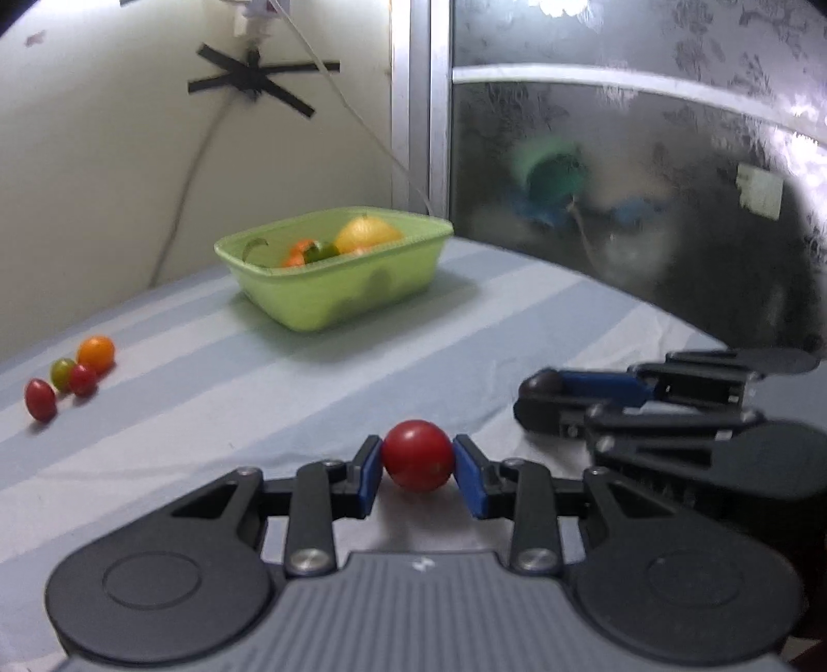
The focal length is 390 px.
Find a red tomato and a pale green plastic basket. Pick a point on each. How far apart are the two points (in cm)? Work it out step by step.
Red tomato: at (417, 453), depth ≈ 13.8 cm
Pale green plastic basket: at (311, 297), depth ≈ 24.6 cm
Offset in the image plane ≈ 10.3 cm
Depth offset = 24.6 − 13.8 = 10.8 cm
Total distance = √(offset in the image plane² + depth offset²) = √(10.3² + 10.8²) = 14.9 cm
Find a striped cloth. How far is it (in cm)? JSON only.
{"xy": [211, 388], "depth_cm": 21.6}
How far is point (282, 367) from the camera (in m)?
0.23
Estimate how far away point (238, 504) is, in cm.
7.6
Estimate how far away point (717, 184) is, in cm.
32.3
